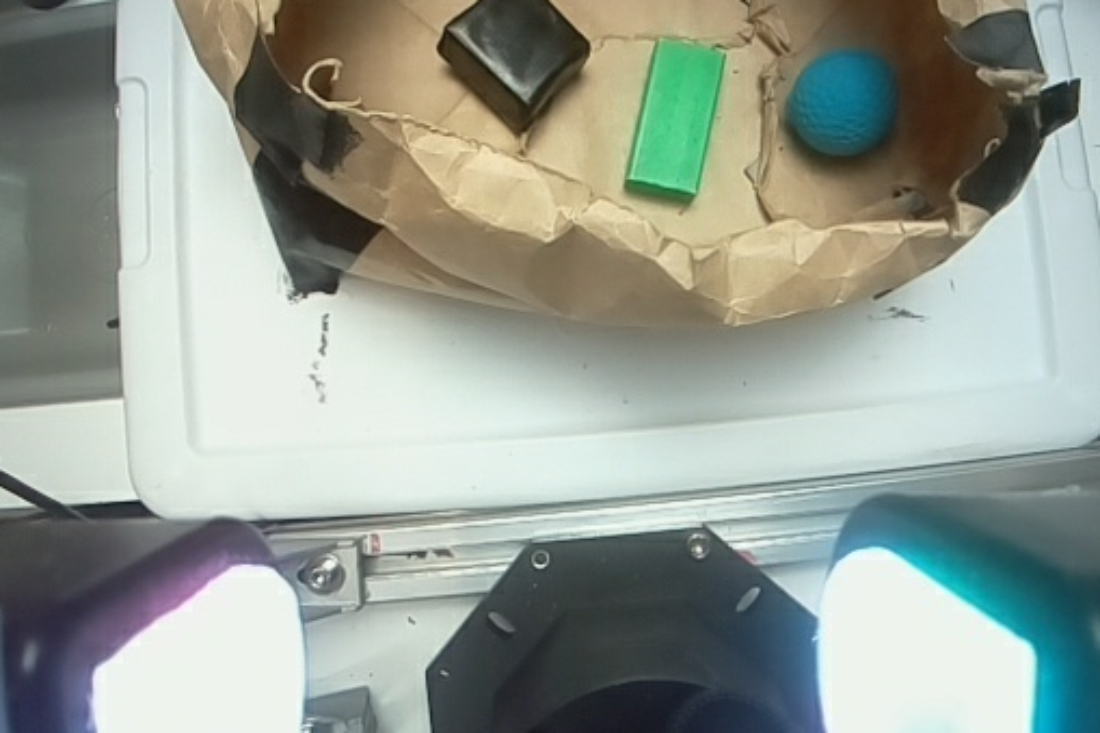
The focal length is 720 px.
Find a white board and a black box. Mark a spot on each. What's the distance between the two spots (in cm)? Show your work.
White board: at (614, 375), depth ≈ 29.5 cm
Black box: at (513, 46), depth ≈ 28.5 cm
Gap across the image ≈ 13.9 cm
Depth gap = 29.5 − 28.5 = 1.0 cm
Straight-line distance = √(gap across the image² + depth gap²) = √(13.9² + 1.0²) = 13.9 cm
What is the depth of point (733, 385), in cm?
29.4
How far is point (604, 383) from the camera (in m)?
0.295
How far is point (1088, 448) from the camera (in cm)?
29.3
